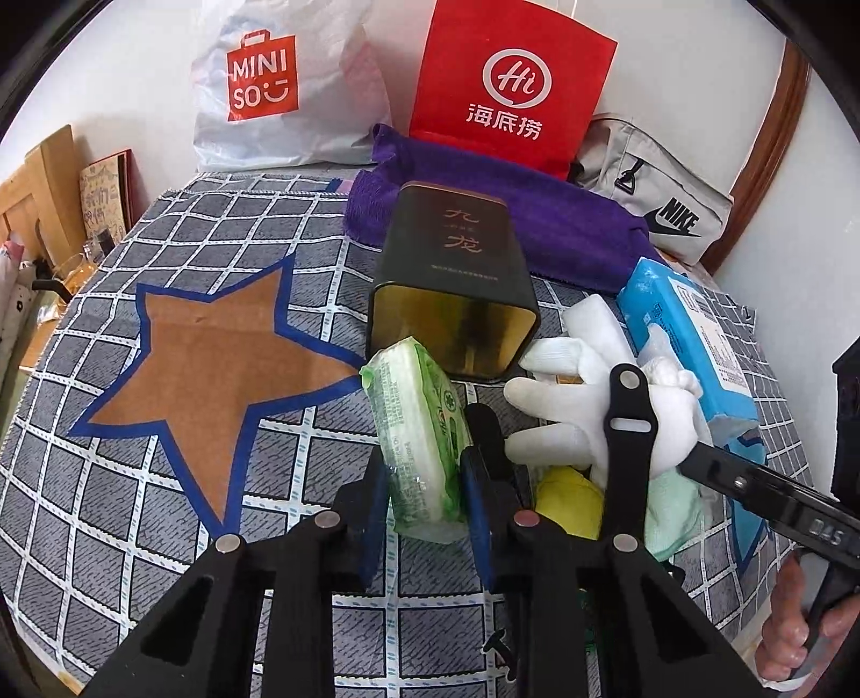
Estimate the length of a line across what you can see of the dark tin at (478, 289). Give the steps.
True size ≈ 7.6 cm
Opposite edges: (376, 267), (537, 302)
Apparent size = √((537 − 376)² + (302 − 267)²) = 165 px
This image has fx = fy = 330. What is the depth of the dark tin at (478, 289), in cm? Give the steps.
Distance = focal length × true size / apparent size = 330 × 7.6 / 165 = 15.2 cm
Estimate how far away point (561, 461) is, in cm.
13.3
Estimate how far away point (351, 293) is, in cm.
20.4
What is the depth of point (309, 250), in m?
0.225
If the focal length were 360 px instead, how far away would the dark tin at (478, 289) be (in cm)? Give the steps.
Distance = focal length × true size / apparent size = 360 × 7.6 / 165 = 16.6 cm
